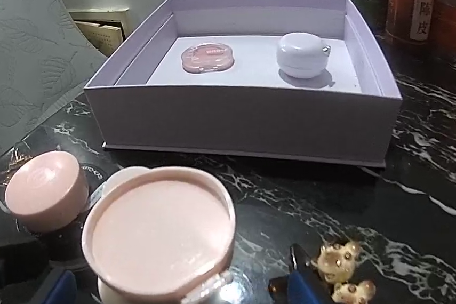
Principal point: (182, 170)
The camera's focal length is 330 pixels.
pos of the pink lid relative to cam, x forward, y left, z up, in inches (4.7, 0.3, -0.8)
